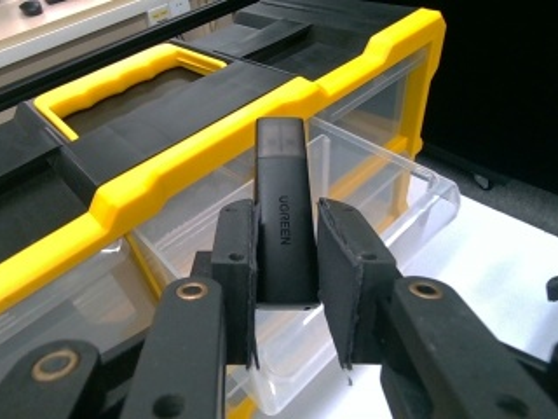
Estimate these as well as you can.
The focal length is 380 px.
Compute the depth of the organiser box near 138,187 in camera coordinates. I need it in metres. Answer in JSON. -> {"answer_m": 0.16}
Which has the lower depth value, the spot at pixel 164,82 or the spot at pixel 532,350? Answer in JSON. -> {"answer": "spot at pixel 164,82"}
Estimate the distance that separates the slim black stick marked UGREEN near 283,217 and the organiser box near 138,187. I need it in metres. Answer in JSON. -> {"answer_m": 0.09}
Check if the slim black stick marked UGREEN near 283,217 is closer to camera than the spot at pixel 466,259. Answer in JSON. -> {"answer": true}
